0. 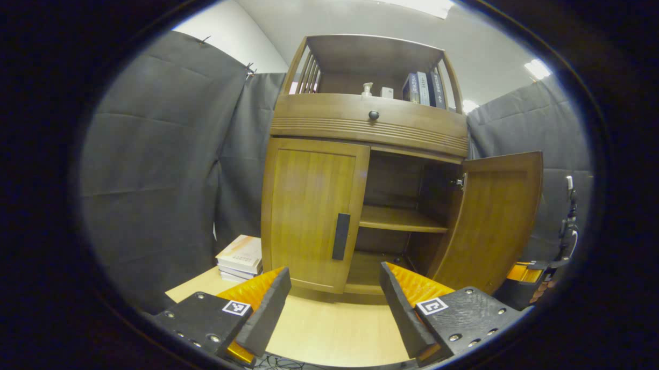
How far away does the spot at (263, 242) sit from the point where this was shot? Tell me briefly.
It's roughly 19.9 inches from the lens.
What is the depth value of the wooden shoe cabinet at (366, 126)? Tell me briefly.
Approximately 16.7 inches.
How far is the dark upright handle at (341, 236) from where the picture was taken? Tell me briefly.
17.0 inches.
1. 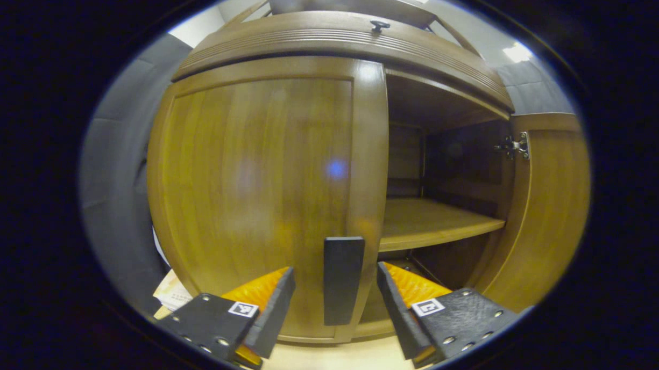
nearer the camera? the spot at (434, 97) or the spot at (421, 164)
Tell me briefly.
the spot at (434, 97)
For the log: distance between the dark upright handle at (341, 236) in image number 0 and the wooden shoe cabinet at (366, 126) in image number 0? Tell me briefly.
Roughly 13.3 inches in a straight line.
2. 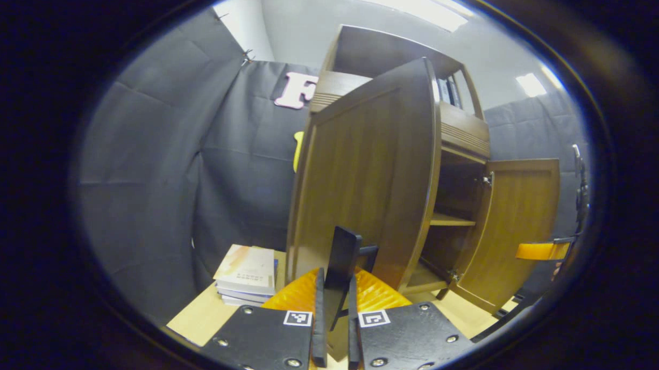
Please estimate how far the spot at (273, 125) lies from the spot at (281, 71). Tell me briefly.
About 4.1 inches apart.
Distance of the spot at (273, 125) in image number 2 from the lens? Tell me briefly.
Its depth is about 7.9 inches.
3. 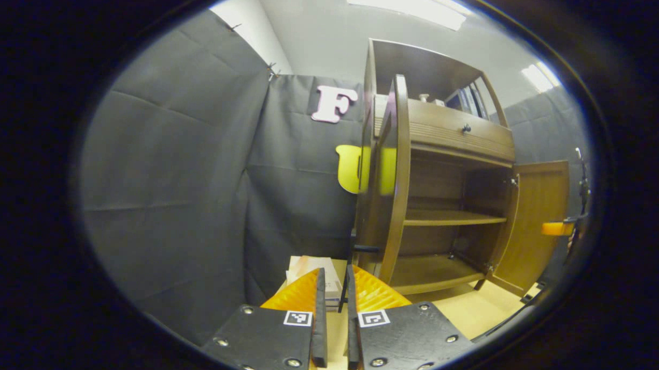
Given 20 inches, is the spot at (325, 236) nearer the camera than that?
Yes.
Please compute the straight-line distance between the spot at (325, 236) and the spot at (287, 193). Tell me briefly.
I get 3.3 inches.
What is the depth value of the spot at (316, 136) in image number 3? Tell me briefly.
About 8.8 inches.
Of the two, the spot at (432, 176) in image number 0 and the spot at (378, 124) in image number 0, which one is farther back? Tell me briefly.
The spot at (432, 176) in image number 0 is more distant.
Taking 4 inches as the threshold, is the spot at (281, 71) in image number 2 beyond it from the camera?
Yes.
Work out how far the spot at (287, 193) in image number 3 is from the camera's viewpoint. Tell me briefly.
The spot at (287, 193) in image number 3 sits about 8.9 inches away.
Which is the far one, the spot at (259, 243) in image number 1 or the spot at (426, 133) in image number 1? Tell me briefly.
The more distant is the spot at (426, 133) in image number 1.
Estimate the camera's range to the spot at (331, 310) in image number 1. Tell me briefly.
5.8 inches, roughly.
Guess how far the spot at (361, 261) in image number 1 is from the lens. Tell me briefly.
Looks like 5.5 inches.
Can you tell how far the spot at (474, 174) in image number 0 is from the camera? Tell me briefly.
The spot at (474, 174) in image number 0 sits about 13.2 inches away.
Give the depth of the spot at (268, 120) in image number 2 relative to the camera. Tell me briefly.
That's 7.9 inches.
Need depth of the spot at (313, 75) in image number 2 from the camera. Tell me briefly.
I'd estimate 7.9 inches.
